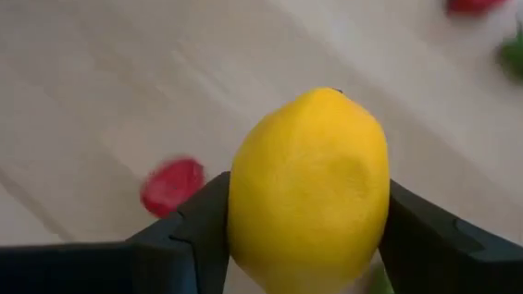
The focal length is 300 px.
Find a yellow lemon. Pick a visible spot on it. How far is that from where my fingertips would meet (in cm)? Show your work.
Where the fingertips would meet: pixel (311, 186), depth: about 10.9 cm
Yellow lemon: pixel (310, 185), depth: about 7.7 cm
Ahead = object depth - fingertip depth = 7.7 - 10.9 = -3.2 cm
Right of the fingertips: about -0.3 cm
Down from the fingertips: about -0.6 cm
Total distance = sqrt(ahead^2 + right^2 + down^2) = sqrt((-3.2)^2 + (-0.3)^2 + (-0.6)^2) = 3.3 cm
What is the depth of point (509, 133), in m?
0.194
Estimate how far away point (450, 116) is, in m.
0.194
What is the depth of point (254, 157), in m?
0.083
